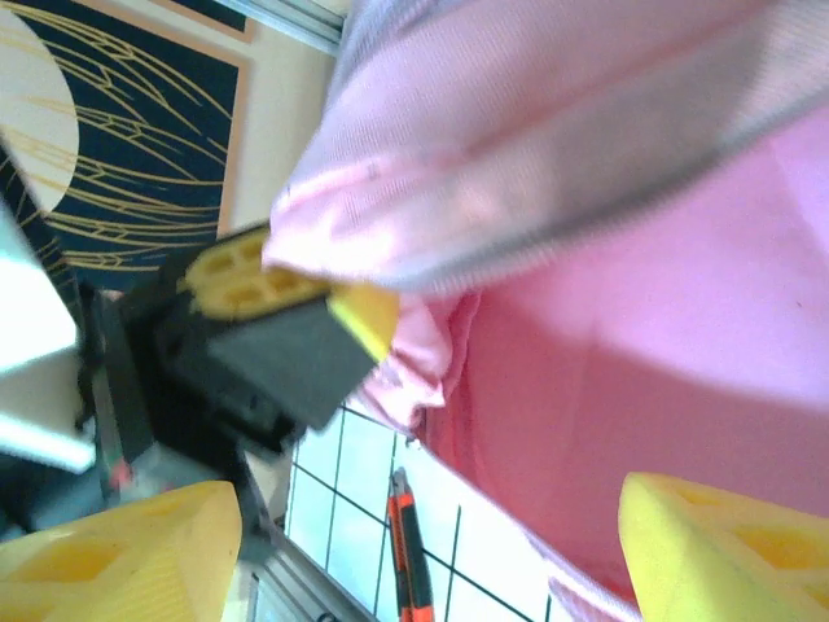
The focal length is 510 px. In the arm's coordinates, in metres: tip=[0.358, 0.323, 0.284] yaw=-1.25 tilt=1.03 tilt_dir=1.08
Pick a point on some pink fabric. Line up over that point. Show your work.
Pink fabric: pixel (663, 349)
Spot straight below the gripper: (773, 452)
Offset right in the image: about -0.040 m
Offset up in the image: about 0.050 m
Image right, in the arm's axes = (cos(yaw), sin(yaw)) = (cos(-1.25), sin(-1.25)) = (0.315, -0.949)
Image up, in the arm's axes = (-sin(yaw), cos(yaw)) = (0.949, 0.315)
Move = offset right * image right + offset up * image up = -0.040 * (0.315, -0.949) + 0.050 * (0.949, 0.315) = (0.035, 0.054) m
Target = tip + move = (0.358, 0.323) + (0.035, 0.054) = (0.393, 0.377) m
Length of the move = sqrt(0.035^2 + 0.054^2) = 0.064 m
Lined up to begin with (within 0.02 m)? 0.064 >= 0.02, so no
